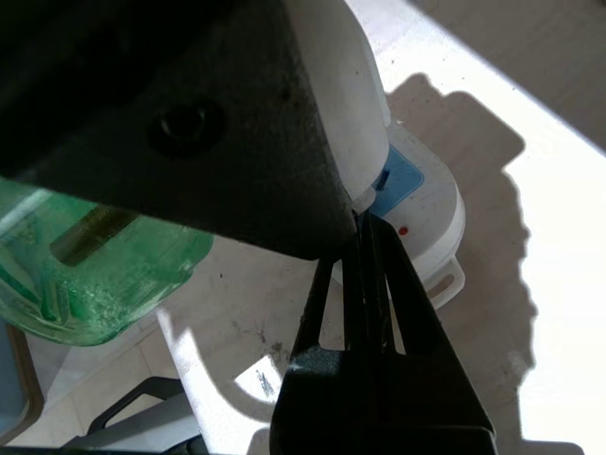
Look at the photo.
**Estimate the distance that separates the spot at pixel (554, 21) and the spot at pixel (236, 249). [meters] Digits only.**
0.163

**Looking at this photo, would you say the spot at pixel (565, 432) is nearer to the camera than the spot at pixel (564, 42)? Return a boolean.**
true

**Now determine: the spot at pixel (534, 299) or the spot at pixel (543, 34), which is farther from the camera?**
spot at pixel (543, 34)

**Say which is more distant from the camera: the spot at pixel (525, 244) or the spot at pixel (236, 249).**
spot at pixel (236, 249)

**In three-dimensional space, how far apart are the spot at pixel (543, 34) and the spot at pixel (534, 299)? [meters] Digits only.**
0.109

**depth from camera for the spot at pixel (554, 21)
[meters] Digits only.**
0.162

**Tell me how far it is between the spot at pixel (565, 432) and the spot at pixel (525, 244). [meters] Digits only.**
0.059

